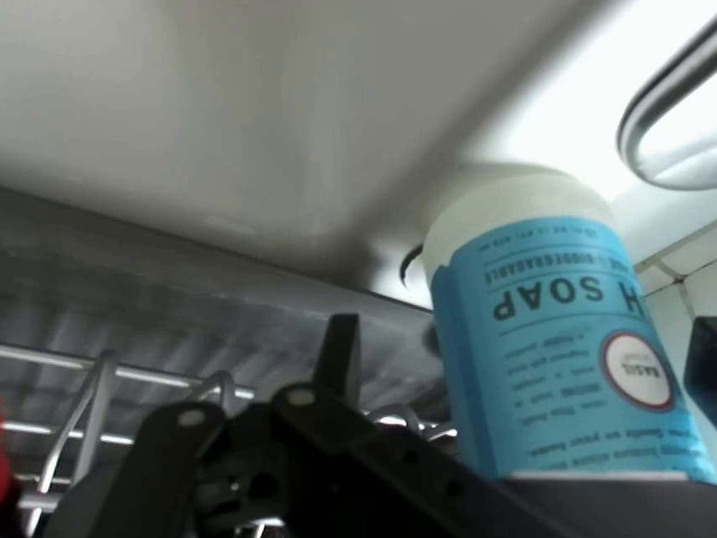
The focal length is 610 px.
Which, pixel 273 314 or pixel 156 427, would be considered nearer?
pixel 156 427

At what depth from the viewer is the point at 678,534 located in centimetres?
8.1

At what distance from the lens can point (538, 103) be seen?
15.4 cm

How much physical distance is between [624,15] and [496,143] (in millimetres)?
46

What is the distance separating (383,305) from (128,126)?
9.4 centimetres

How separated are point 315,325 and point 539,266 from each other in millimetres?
88

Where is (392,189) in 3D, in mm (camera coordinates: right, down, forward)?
(10, -24, 185)

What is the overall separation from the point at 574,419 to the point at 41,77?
0.15 meters

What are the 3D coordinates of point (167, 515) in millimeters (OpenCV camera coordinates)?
(-26, 34, 87)

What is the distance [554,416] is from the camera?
0.442 ft

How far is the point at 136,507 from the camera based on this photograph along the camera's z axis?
0.09 meters

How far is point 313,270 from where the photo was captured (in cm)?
22.7

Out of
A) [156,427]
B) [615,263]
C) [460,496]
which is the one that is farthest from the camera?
[615,263]

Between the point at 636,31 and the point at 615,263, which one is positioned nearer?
the point at 636,31

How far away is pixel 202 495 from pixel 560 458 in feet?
0.25

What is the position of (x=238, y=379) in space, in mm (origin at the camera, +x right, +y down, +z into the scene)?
(-48, 44, 248)

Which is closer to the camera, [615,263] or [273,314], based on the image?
[615,263]

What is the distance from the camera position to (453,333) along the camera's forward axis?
166 millimetres

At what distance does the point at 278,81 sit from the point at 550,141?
0.07 meters

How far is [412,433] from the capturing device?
3.80 inches

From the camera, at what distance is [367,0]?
0.13m

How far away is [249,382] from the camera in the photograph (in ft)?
0.82

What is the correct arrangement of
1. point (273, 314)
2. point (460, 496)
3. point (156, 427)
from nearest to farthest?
1. point (460, 496)
2. point (156, 427)
3. point (273, 314)
